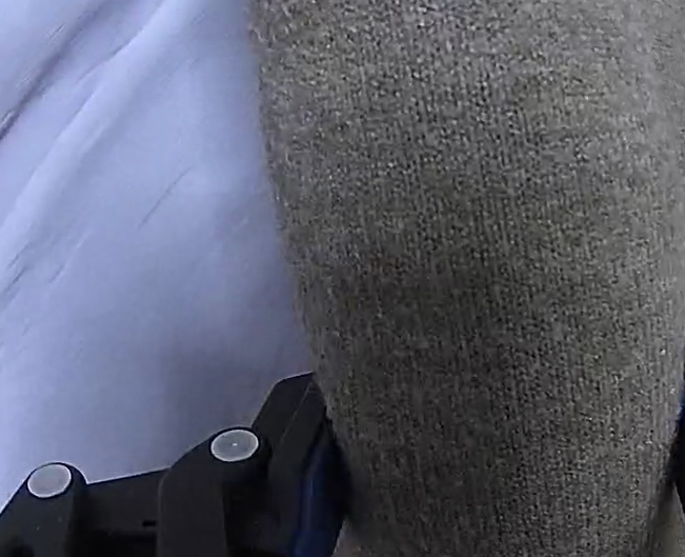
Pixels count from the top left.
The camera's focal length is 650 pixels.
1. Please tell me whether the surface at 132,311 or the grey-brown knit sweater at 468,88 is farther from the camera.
the surface at 132,311
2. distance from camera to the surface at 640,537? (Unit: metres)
0.080 m
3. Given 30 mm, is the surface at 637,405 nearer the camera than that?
no
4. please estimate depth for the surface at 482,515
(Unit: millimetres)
79 mm
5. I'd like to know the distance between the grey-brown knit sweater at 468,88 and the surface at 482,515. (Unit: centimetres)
5.2 cm
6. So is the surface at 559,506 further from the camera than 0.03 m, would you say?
yes
